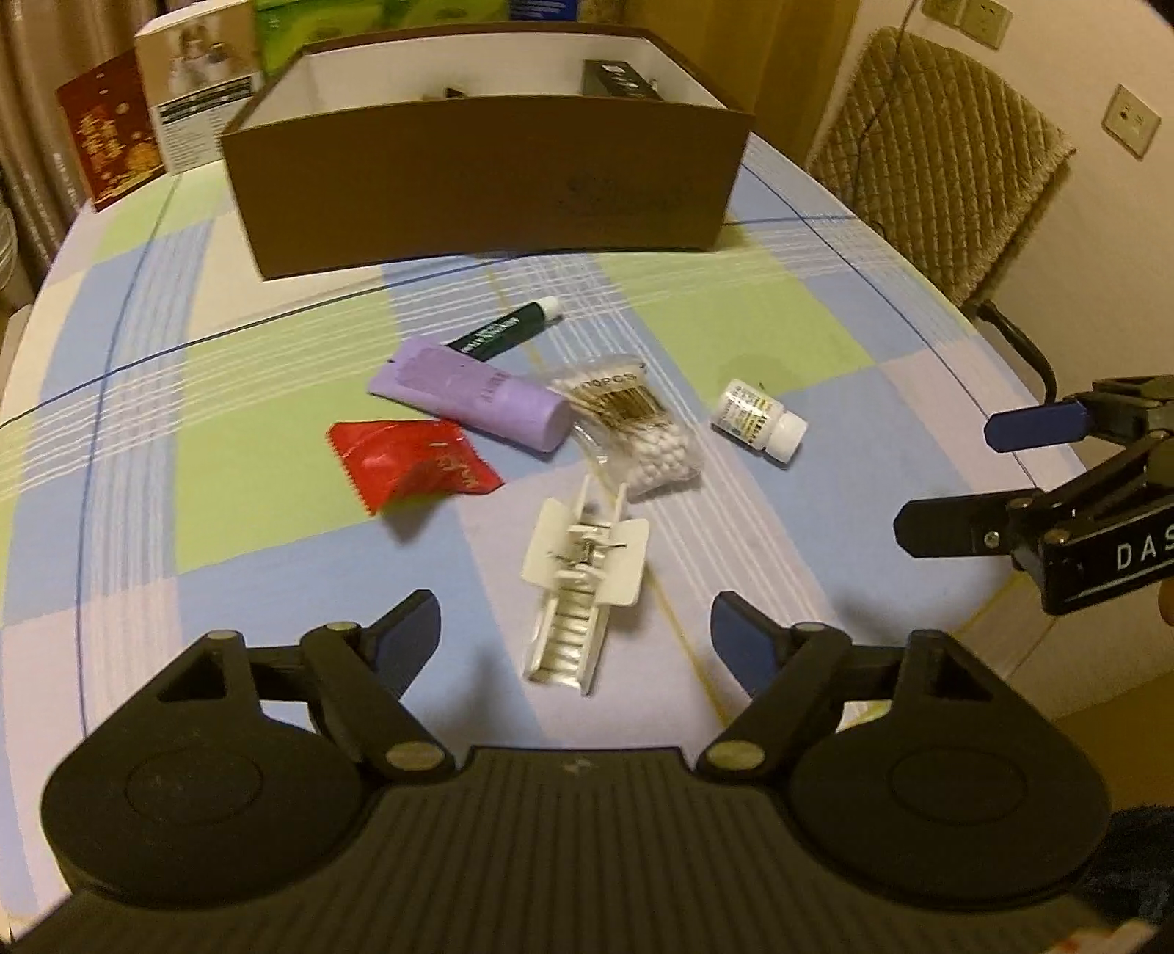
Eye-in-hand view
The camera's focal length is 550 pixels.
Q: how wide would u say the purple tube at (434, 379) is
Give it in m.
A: About 0.032 m across.
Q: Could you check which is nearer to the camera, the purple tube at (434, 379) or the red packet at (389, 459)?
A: Closer: the red packet
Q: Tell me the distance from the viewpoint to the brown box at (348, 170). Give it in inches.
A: The brown box at (348, 170) sits about 10.9 in away.
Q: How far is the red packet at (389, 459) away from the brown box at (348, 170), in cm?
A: About 19.6 cm apart.
